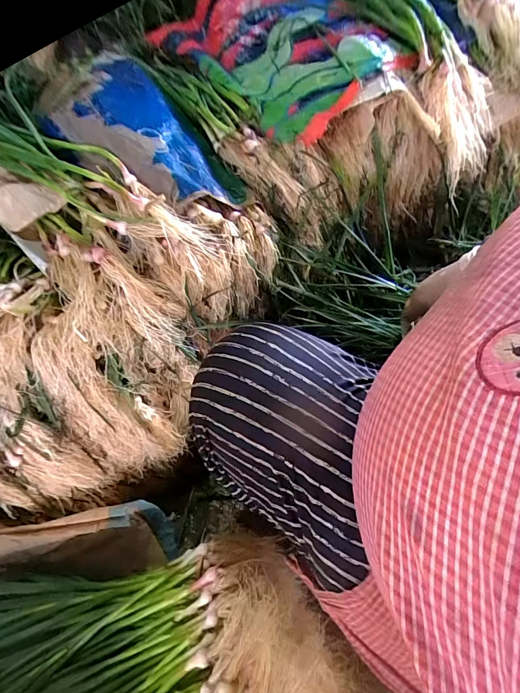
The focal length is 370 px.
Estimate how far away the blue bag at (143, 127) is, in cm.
57.7
